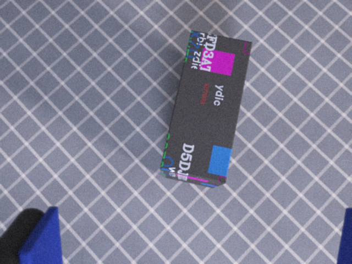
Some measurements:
**Question:** Tell me the distance between the camera and pixel <340, 169>.
A) 15.8 in B) 22.9 in C) 33.1 in D) 10.9 in
**Answer:** D)

**Question:** The box at <206, 110> to pixel <340, 169>, how far?
A) 8.2 in B) 2.6 in C) 3.8 in D) 5.6 in
**Answer:** D)

**Question:** Give me the range from the camera to the box at <206, 110>.
A) 26.6 in B) 48.4 in C) 8.0 in D) 14.6 in
**Answer:** C)

**Question:** At what distance from the camera does pixel <80, 244> appear?
A) 10.6 in B) 5.7 in
**Answer:** A)

**Question:** Tell me the distance between pixel <164, 207> and pixel <107, 7>.
A) 14.2 in B) 7.0 in
**Answer:** B)

**Question:** So how far away from us is pixel <164, 207> in this picture?
A) 1.2 in B) 10.7 in C) 5.1 in D) 2.5 in
**Answer:** B)

